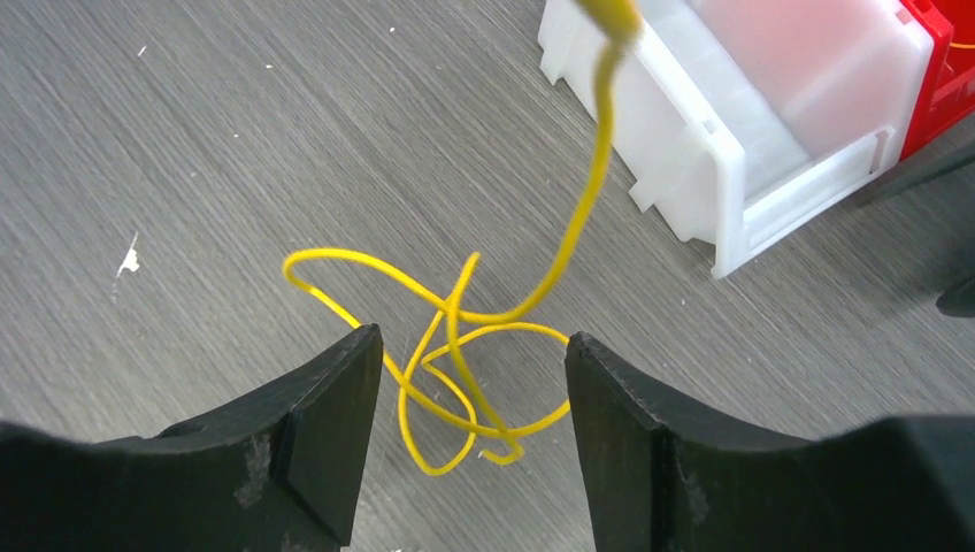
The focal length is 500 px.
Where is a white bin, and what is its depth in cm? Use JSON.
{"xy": [769, 85], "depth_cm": 28.7}
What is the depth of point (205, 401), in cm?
23.4
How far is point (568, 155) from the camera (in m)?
0.28
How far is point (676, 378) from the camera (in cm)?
25.3
